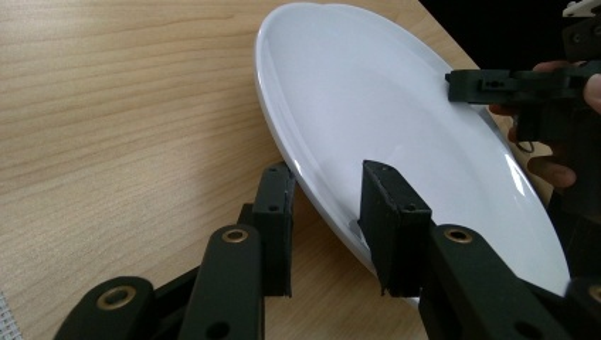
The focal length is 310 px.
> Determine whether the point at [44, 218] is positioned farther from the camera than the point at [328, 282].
no
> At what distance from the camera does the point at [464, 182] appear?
21.1 centimeters
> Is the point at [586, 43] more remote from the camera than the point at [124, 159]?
yes
